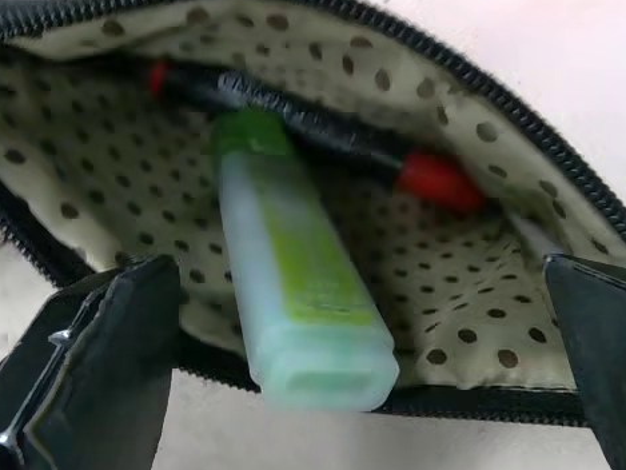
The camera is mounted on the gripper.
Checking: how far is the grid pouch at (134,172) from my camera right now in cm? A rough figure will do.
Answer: Estimated at 16 cm.
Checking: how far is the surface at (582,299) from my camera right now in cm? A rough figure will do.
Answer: Looks like 9 cm.
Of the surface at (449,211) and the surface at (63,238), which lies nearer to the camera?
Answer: It looks like the surface at (63,238) is nearer.
